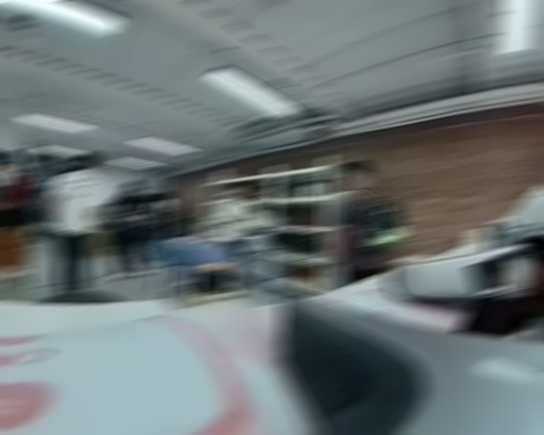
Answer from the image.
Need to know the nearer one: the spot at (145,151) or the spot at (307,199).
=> the spot at (307,199)
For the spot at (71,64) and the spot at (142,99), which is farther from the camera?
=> the spot at (142,99)
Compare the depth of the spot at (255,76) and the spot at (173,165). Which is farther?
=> the spot at (173,165)
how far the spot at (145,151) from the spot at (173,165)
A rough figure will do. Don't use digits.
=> seventy-six centimetres
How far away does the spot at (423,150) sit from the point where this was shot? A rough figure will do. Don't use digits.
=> two hundred sixty-eight centimetres
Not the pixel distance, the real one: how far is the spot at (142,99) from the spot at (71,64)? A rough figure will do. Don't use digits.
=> one hundred seventeen centimetres
